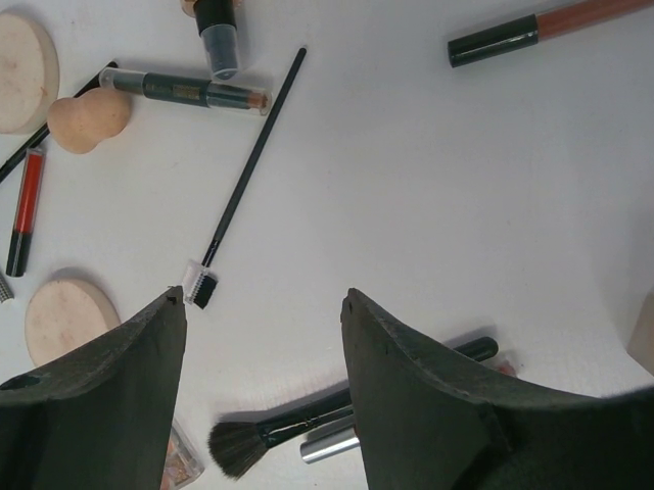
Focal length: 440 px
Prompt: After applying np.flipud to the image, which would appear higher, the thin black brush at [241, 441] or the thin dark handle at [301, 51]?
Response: the thin black brush

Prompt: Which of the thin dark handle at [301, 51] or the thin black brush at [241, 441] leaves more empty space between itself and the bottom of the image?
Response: the thin dark handle

